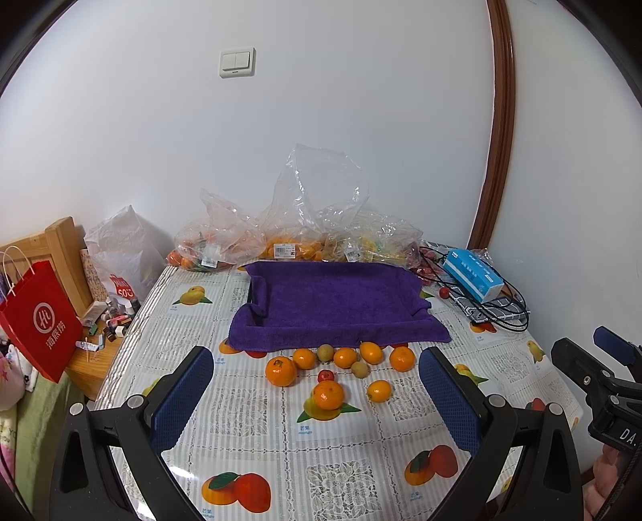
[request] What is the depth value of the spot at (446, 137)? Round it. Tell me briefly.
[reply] Close to 57 centimeters.
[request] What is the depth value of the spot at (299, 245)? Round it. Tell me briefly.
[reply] Close to 60 centimeters.
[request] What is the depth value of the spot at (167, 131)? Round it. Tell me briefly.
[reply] Close to 48 centimeters.
